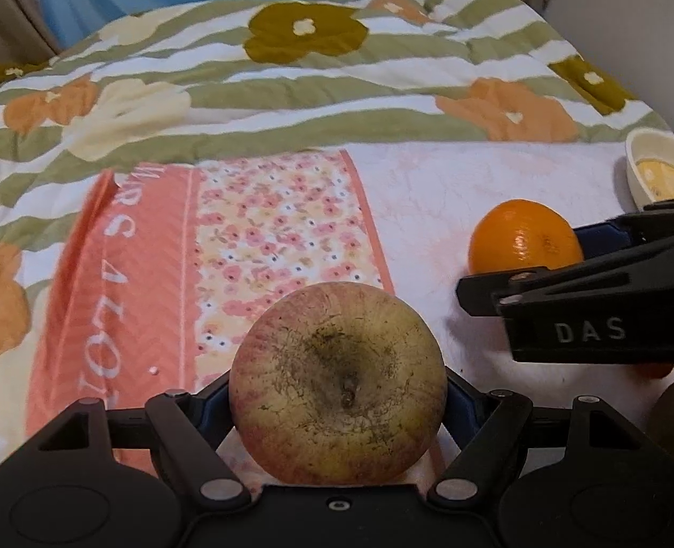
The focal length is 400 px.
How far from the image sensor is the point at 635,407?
0.17 m

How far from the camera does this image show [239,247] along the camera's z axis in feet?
0.76

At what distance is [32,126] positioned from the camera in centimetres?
58.8

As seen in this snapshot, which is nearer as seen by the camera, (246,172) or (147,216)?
(147,216)

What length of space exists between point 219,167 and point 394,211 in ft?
0.42

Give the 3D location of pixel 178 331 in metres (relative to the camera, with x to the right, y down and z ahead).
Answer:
(-0.083, 0.030, 0.196)

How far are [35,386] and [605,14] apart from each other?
1.50m

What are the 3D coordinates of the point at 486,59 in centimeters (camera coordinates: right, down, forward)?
(31.2, -45.2, 70.8)

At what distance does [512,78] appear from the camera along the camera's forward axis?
2.269 feet

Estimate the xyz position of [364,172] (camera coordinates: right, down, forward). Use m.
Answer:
(0.018, -0.069, 0.266)

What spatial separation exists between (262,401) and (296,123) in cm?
57.0

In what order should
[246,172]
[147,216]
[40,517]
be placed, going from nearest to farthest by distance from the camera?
[40,517]
[147,216]
[246,172]

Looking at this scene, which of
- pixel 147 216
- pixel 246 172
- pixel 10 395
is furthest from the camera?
pixel 10 395

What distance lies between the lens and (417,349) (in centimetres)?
11.5

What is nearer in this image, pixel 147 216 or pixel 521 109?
pixel 147 216

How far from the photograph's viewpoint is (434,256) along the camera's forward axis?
228 mm

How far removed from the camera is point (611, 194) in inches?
10.60

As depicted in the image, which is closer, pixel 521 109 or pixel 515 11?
pixel 521 109

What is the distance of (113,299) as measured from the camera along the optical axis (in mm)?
192

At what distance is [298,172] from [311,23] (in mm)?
662

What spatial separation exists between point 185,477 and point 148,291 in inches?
6.49

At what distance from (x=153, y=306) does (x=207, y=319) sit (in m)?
0.03

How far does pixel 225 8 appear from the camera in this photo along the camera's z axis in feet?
2.59
